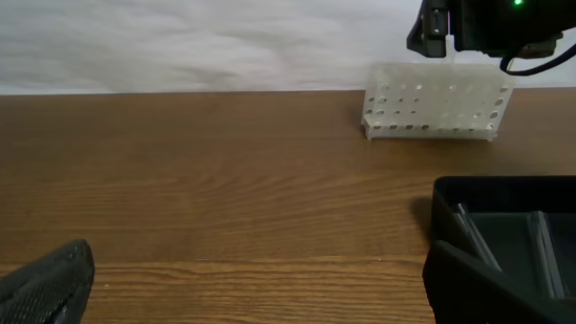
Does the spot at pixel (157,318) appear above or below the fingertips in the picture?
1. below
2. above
1
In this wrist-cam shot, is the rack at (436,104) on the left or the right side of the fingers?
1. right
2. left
1
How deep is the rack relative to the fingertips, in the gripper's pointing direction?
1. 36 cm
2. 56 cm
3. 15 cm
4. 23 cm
1
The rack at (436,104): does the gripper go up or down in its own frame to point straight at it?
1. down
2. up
1
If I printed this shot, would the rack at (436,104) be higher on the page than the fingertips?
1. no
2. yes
2
